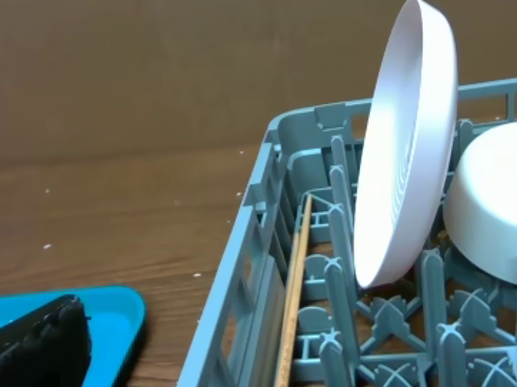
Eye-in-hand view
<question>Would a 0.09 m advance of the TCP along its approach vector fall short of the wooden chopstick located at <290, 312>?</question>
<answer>Yep.</answer>
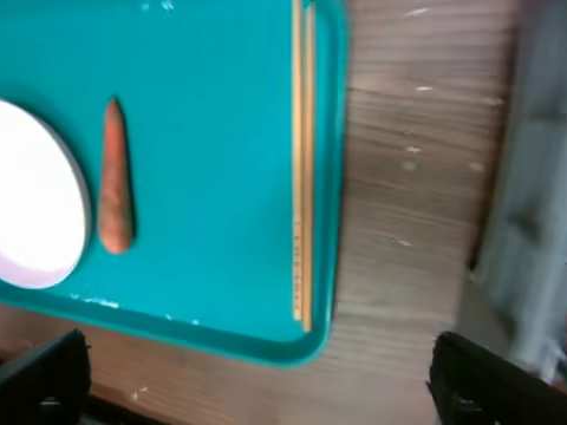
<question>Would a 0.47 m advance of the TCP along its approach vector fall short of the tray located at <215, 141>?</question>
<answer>Nope.</answer>
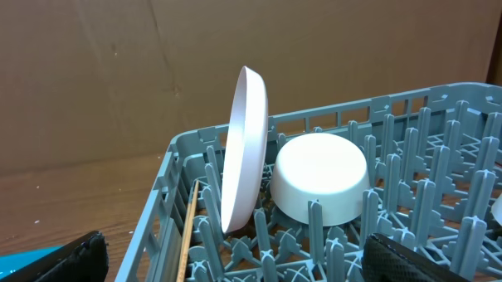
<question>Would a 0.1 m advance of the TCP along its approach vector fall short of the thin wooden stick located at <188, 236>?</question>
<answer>Yep.</answer>
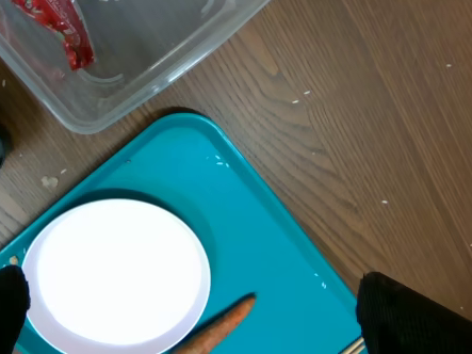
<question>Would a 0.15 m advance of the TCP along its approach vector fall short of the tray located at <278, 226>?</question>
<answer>Yep.</answer>
